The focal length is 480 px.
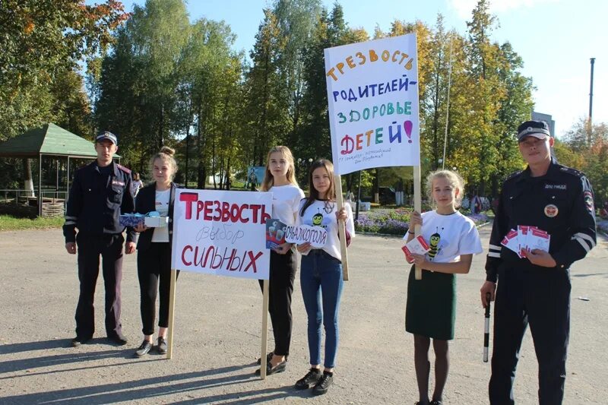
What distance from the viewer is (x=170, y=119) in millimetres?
43000

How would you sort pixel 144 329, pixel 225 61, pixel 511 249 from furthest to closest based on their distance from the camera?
pixel 225 61 → pixel 144 329 → pixel 511 249

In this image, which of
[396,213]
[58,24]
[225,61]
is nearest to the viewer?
[58,24]

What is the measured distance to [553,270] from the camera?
3.08m

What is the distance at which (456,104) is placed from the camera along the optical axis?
28578 mm

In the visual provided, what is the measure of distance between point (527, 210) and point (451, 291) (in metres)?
0.79

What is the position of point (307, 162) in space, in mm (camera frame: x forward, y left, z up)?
(37562, -269, 3164)

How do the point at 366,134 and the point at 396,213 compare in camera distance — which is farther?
the point at 396,213

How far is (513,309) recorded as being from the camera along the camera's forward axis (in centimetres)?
325

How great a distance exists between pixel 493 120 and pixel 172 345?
113 feet

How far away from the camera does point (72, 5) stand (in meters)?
13.8

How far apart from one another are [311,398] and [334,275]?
1.00 meters

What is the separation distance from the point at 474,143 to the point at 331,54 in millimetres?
27590

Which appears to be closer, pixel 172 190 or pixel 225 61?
pixel 172 190

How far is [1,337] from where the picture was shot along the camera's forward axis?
5078mm

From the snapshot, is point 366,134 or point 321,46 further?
point 321,46

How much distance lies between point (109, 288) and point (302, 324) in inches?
89.8

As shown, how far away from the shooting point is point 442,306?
11.4ft

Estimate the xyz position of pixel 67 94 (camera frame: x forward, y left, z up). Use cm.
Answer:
(4219, 2088, 952)

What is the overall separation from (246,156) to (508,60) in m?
23.7

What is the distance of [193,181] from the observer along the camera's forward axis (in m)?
56.4

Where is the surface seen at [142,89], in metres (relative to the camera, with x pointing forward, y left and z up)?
(41.66, 14.07, 9.86)

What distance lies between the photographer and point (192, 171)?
49438 mm
